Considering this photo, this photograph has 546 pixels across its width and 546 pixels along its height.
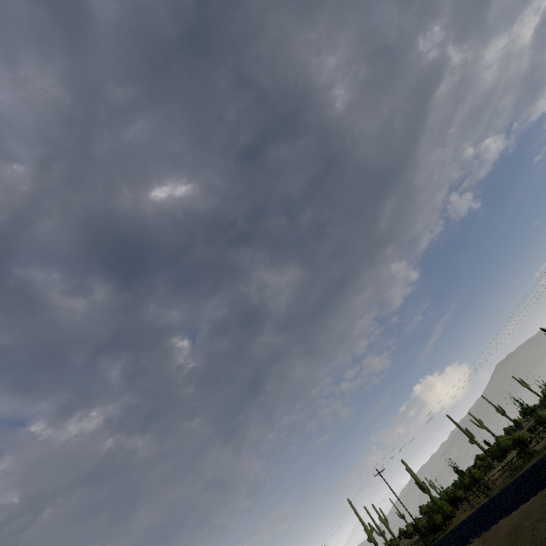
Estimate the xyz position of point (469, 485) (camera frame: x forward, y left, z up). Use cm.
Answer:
(3456, -2490, -2695)

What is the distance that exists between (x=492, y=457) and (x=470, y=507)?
16.2m

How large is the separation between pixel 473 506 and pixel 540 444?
897 cm

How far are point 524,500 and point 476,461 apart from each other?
136 ft

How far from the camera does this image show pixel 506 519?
16.7m

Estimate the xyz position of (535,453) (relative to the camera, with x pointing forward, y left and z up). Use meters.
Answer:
(24.50, -23.54, -16.19)

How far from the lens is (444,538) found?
86.9 feet

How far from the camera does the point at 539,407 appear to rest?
53875 mm

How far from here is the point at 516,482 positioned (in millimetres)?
21672

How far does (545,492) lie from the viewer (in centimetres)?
1521

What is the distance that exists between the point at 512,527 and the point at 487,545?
6.68ft

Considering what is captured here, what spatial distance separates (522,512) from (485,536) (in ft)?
11.7

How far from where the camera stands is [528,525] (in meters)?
13.7

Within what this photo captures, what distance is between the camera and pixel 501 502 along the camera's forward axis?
20500 millimetres

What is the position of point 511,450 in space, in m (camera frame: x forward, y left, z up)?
(37.94, -33.14, -24.72)

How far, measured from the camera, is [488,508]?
2228cm

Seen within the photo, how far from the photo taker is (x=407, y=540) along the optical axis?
53062 mm
